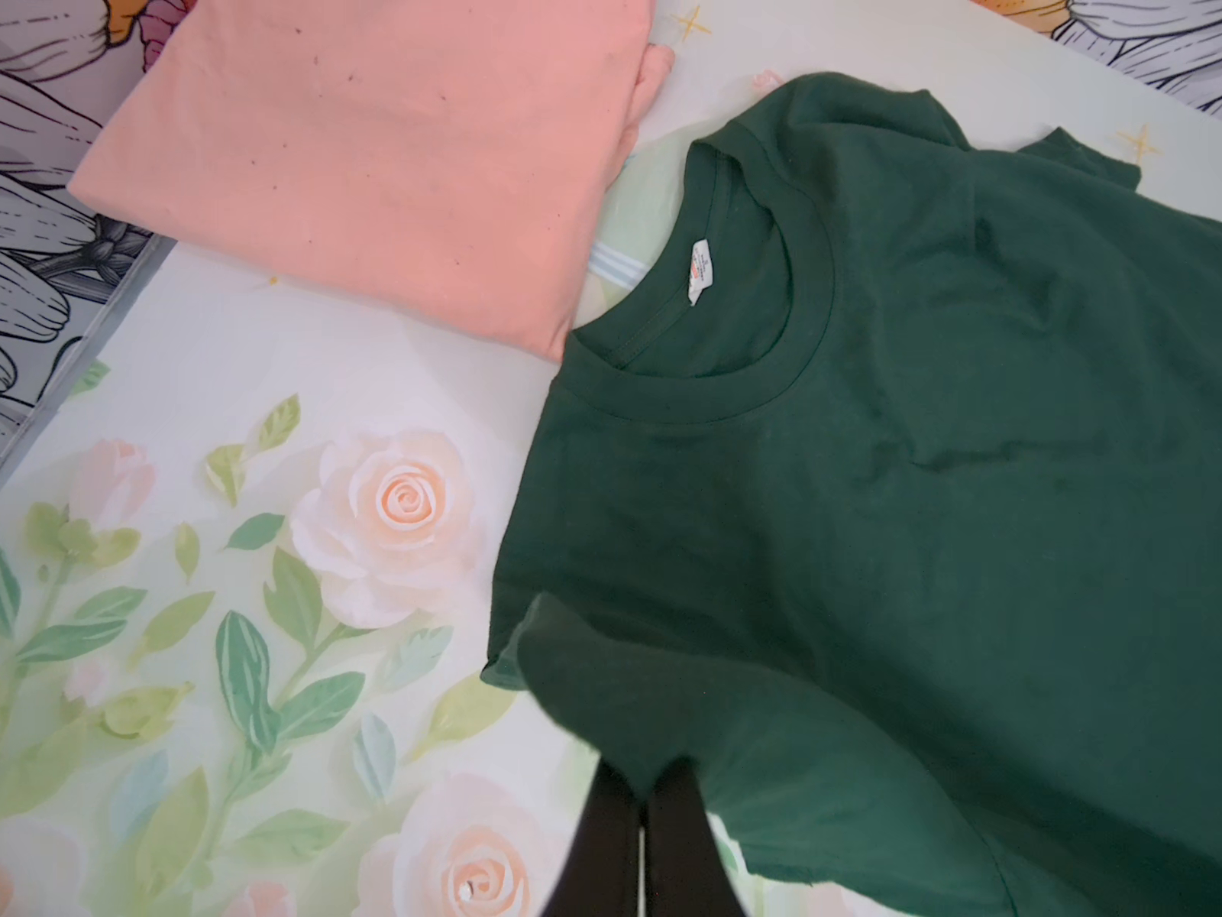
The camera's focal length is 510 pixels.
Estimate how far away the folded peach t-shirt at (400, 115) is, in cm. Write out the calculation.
True size ~ 25.4 cm
Edges: (168, 42), (611, 183)
Size in pixels = sqrt((611 - 168)**2 + (183 - 42)**2) = 465 px
Distance = focal length * true size / size in pixels = 510 * 25.4 / 465 = 27.9 cm
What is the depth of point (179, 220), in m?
0.26
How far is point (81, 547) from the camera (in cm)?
25.2
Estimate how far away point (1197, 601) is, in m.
0.29
